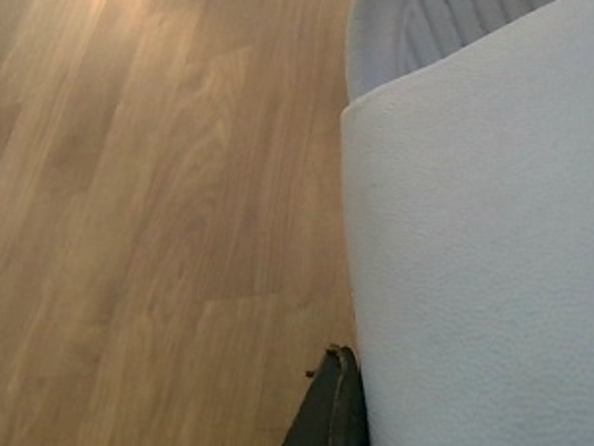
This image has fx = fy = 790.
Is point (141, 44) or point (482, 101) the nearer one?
Point (482, 101).
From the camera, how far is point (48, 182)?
Roughly 104.4 centimeters.
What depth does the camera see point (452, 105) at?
Roughly 9.1 centimeters.
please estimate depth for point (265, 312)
Roughly 72.1 centimeters.
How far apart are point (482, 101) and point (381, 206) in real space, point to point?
Roughly 1.6 centimeters.
